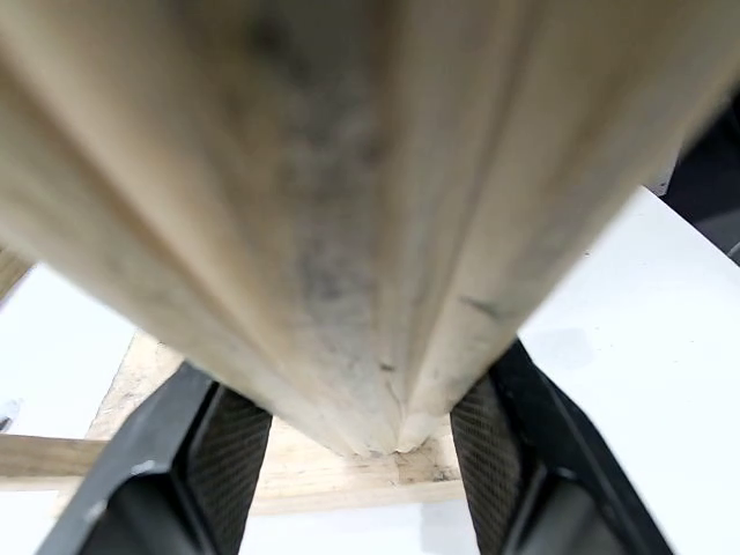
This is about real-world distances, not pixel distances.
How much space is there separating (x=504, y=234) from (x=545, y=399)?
3.6 cm

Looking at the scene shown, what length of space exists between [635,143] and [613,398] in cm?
16.8

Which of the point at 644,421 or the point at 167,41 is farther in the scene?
the point at 644,421

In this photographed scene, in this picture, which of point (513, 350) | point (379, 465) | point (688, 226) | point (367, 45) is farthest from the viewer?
point (688, 226)

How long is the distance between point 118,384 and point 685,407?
0.279m

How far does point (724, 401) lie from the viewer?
0.151 meters

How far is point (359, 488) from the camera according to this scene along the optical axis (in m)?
0.148

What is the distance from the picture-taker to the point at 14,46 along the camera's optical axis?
0.029 m

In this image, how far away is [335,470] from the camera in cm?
14.7

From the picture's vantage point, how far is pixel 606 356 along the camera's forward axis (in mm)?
175

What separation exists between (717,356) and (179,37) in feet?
0.748

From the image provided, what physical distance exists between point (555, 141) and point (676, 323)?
20.2 cm

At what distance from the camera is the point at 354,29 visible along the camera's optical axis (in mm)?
28

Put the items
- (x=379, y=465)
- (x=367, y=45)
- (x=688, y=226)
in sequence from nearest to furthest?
1. (x=367, y=45)
2. (x=379, y=465)
3. (x=688, y=226)

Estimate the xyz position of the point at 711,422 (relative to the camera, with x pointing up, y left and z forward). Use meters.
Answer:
(-0.054, -0.145, 0.147)

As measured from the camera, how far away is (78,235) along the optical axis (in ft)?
0.127

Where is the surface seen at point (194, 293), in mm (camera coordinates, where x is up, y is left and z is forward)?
(0, 23, 47)

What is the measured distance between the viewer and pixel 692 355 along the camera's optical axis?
166 mm

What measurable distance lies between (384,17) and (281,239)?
0.075ft

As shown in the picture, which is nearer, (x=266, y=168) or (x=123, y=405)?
(x=266, y=168)

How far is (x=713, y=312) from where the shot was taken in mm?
175

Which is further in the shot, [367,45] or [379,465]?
[379,465]

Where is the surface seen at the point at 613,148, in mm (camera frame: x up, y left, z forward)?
(14, -23, 33)
